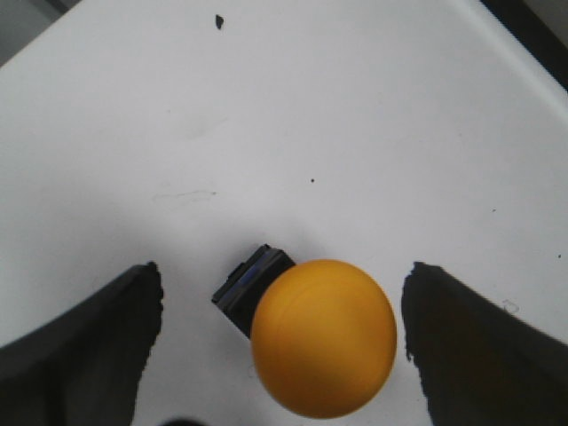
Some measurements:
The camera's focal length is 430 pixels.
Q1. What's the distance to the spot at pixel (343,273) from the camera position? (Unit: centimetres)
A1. 11.3

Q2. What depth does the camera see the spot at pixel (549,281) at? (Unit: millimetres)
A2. 223

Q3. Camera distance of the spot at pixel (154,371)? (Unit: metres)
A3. 0.167

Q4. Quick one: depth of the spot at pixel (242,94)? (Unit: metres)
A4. 0.190

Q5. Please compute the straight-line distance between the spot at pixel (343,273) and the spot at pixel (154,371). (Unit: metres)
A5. 0.096

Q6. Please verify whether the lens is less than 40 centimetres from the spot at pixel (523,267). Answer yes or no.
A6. yes

